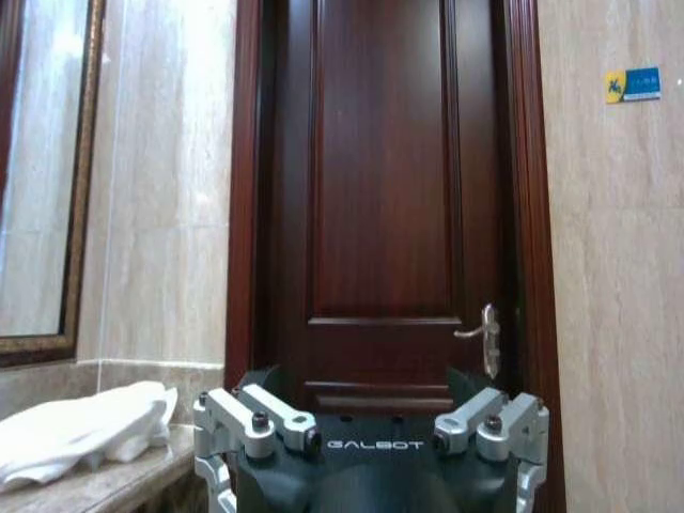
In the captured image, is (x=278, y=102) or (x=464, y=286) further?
(x=278, y=102)

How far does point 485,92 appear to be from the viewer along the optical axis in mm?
1023

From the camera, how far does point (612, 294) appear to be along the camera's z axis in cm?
82.9

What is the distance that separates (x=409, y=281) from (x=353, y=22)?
642mm

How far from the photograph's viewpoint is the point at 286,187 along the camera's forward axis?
3.562ft

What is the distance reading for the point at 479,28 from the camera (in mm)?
1048

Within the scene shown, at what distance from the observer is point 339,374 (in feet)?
3.288

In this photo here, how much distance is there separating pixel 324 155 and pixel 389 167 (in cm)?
20.2

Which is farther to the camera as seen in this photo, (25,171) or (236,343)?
(25,171)

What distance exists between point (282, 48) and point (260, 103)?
0.694 ft

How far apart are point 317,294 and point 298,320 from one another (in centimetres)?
8.0

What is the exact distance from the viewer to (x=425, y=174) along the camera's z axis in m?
1.026

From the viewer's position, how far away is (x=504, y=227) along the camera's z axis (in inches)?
37.79

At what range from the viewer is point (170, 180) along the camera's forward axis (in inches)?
41.09

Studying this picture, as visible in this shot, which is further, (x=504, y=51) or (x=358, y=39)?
(x=358, y=39)

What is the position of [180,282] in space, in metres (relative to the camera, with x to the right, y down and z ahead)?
(-0.472, 0.049, 0.998)

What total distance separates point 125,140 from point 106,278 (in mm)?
323

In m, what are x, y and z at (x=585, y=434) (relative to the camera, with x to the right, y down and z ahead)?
(0.559, 0.305, 0.808)

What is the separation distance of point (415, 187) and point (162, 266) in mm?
753

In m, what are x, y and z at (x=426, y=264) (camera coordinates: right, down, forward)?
(0.233, 0.010, 0.999)

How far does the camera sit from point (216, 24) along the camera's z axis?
106.7cm
